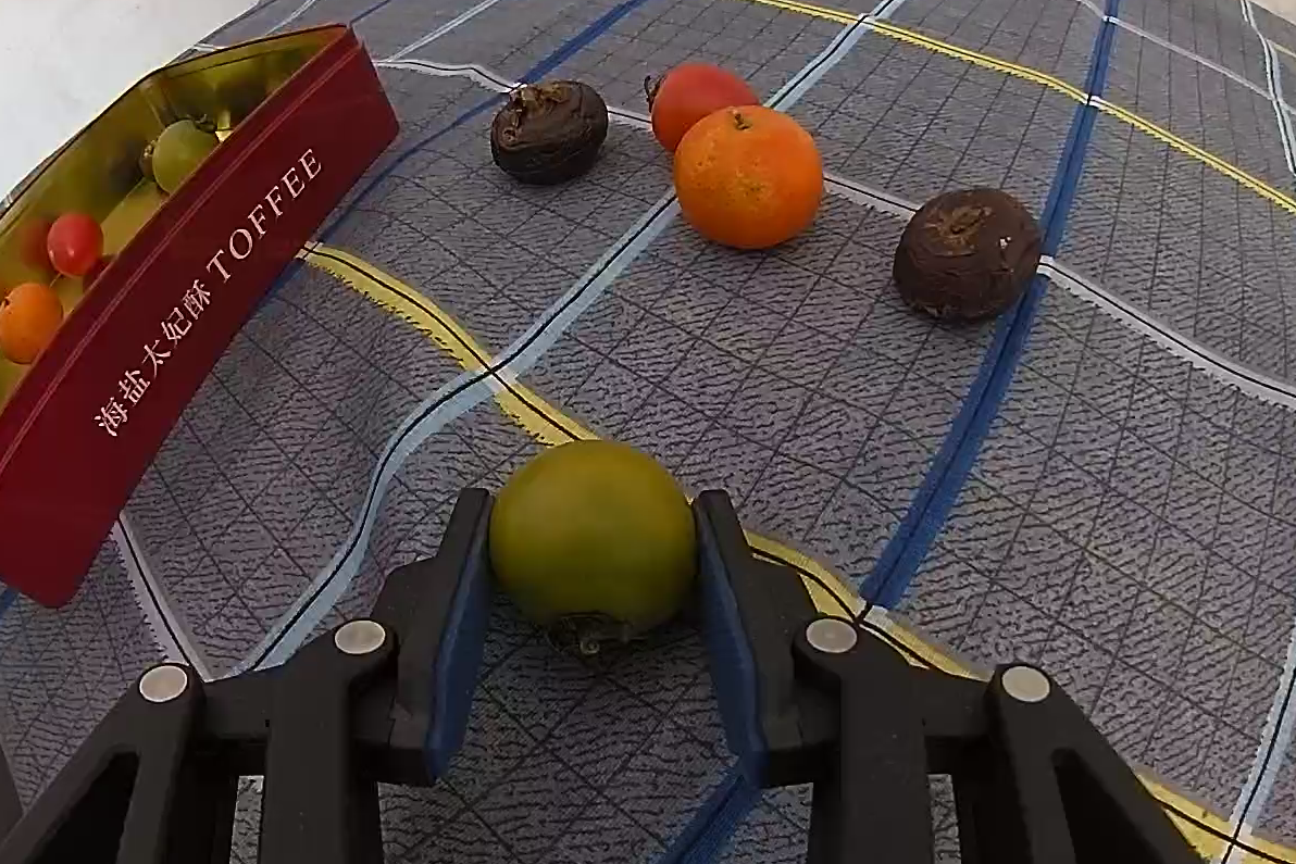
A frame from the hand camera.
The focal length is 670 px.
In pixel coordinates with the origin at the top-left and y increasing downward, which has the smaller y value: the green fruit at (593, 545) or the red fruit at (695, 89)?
The red fruit
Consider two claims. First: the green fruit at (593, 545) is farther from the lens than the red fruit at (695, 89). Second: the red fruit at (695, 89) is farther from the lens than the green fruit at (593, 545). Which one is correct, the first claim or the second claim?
The second claim
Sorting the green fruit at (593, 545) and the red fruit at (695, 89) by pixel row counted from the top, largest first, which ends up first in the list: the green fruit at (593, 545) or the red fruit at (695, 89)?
The green fruit
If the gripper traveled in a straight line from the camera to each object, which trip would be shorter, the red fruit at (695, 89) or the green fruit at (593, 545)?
The green fruit
